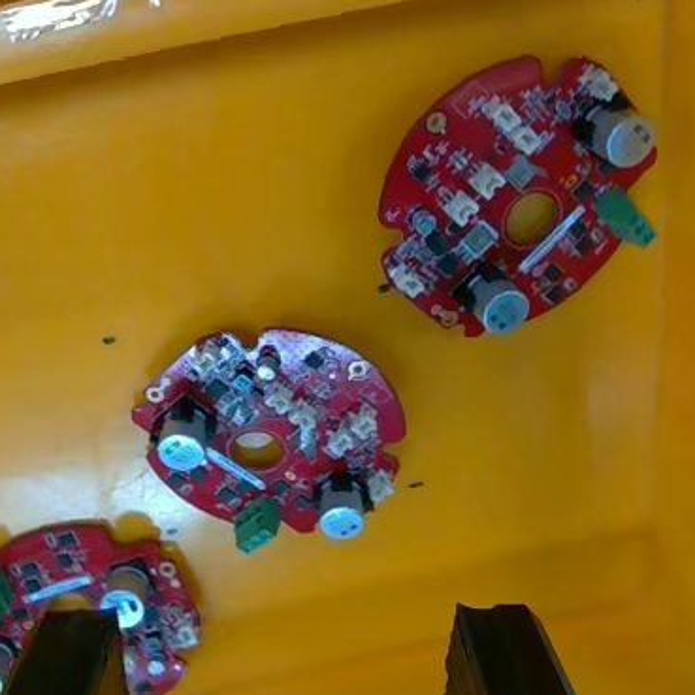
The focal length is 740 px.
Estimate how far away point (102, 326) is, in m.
0.246
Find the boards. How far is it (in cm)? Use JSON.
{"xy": [275, 422], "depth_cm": 25.5}
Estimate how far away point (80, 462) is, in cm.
26.6
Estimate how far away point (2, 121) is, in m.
0.216
